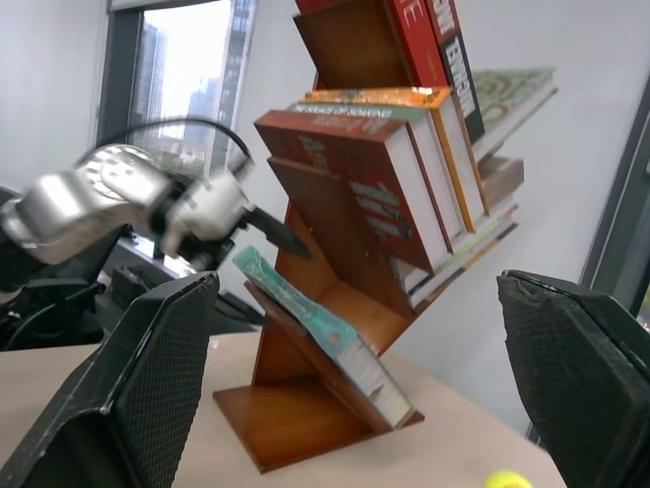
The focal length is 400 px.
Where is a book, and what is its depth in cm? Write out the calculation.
Position in the image: (335, 336)
Edges: (317, 343), (341, 319)
Size in pixels = √((341 - 317)² + (343 - 319)²) = 34 px
Real size ≈ 3.1 cm
Depth = focal length · real size / size in pixels = 400 · 3.1 / 34 = 36.5 cm
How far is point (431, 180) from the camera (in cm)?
35.6
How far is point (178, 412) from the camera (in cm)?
7.6
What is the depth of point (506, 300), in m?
0.098
